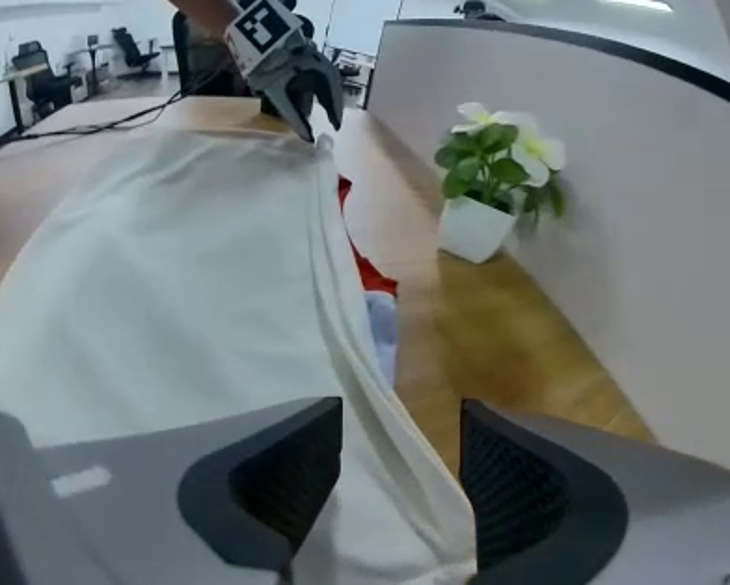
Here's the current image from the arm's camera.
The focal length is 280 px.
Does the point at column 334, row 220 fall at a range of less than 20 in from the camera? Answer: Yes
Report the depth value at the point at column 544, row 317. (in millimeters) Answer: 233 mm
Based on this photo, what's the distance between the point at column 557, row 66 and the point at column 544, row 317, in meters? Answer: 0.256 m
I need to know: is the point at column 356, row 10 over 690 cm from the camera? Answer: No
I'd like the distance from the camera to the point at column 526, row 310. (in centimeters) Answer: 23.7 cm
